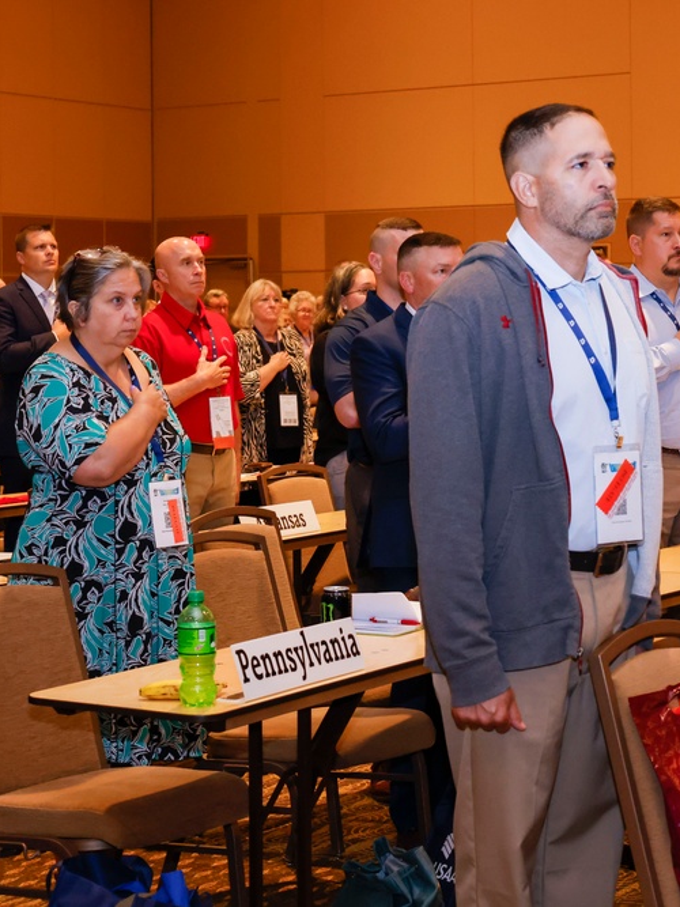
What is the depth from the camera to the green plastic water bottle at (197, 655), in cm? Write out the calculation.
Edges: (195, 589), (199, 707)
True span across the view ≈ 23.2 cm
Span in pixels = √((199 - 195)² + (707 - 589)²) = 118 px
Focal length ≈ 1560 px
Distance from the camera = focal length × true span / span in pixels = 1560 × 23.2 / 118 = 306.7 cm
